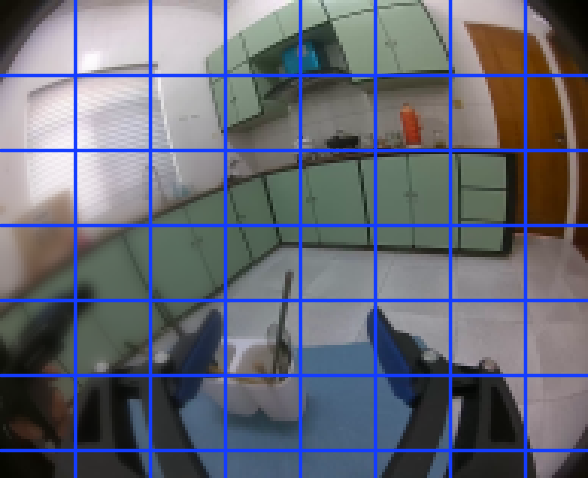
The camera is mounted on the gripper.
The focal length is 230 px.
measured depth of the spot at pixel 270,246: 2.24 meters
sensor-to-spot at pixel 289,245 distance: 2.31 meters
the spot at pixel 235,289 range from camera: 1.73 meters
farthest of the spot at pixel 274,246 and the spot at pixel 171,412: The spot at pixel 274,246
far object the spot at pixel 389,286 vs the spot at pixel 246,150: The spot at pixel 246,150
